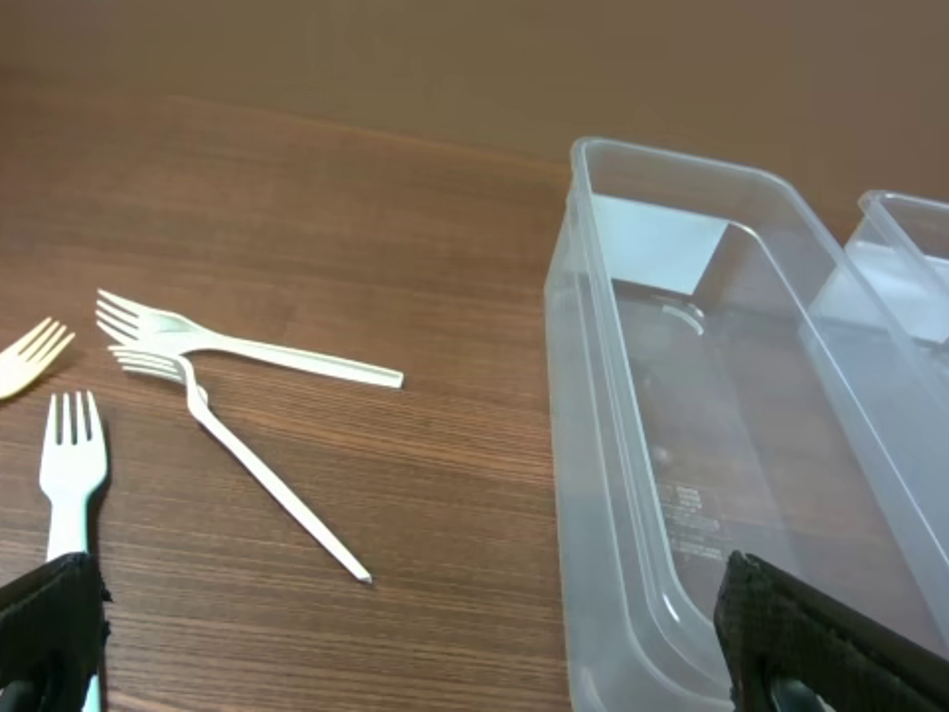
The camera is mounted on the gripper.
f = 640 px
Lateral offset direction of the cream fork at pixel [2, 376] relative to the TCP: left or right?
left
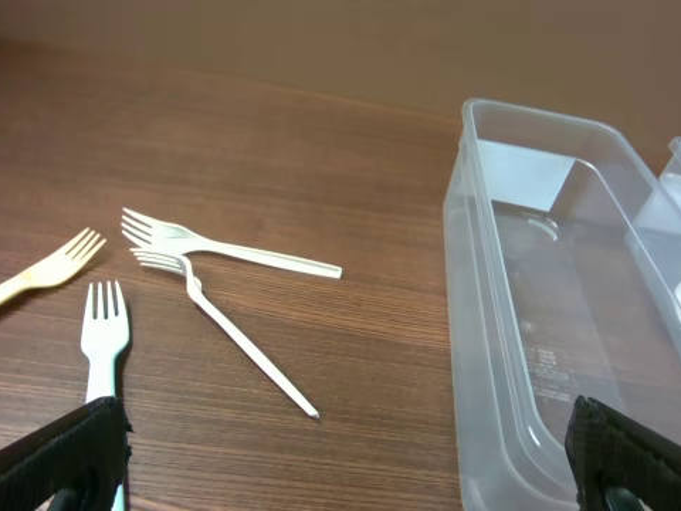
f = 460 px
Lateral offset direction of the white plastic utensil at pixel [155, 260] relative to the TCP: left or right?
left
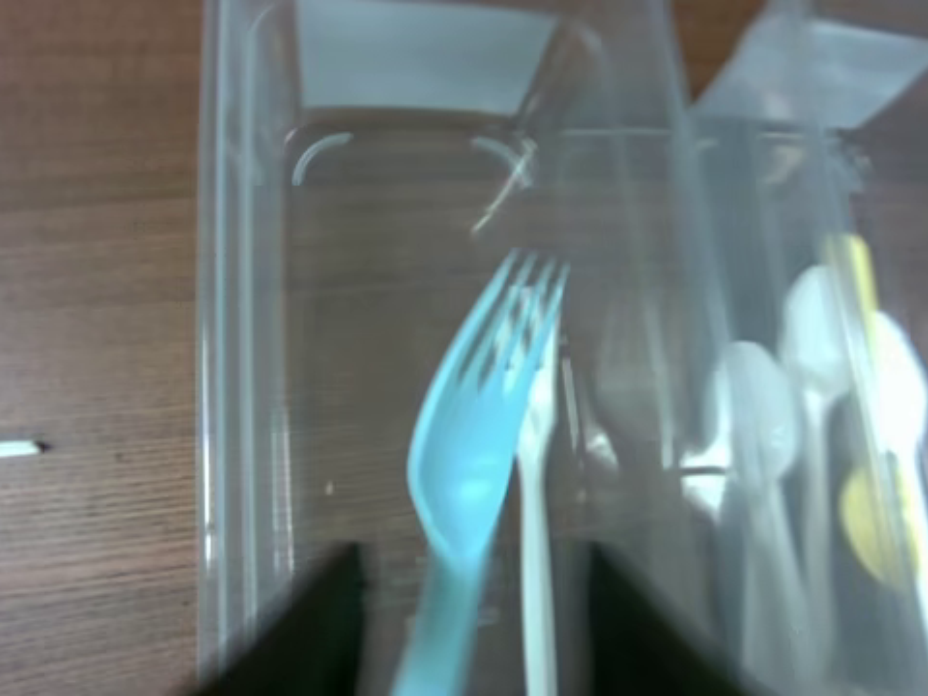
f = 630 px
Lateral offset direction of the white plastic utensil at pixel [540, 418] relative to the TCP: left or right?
right
